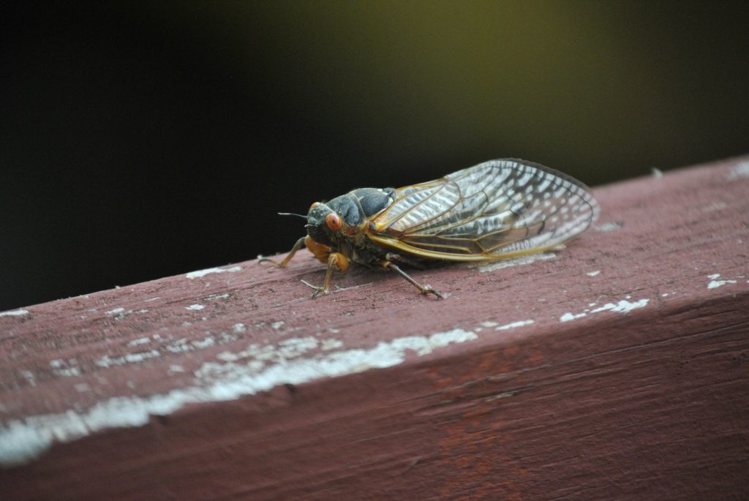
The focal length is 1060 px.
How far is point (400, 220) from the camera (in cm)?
11.7
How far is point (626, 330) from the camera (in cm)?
8.6
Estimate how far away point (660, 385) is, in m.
0.085
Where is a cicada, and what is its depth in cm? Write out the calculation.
Position in the image: (449, 219)
Edge pixels: (260, 260), (593, 197)
Size in the image = sqrt((593 - 260)^2 + (260 - 197)^2) = 339 px
Actual size: about 3.7 cm
Depth = focal length * actual size / size in the image = 1060 * 3.7 / 339 = 11.6 cm
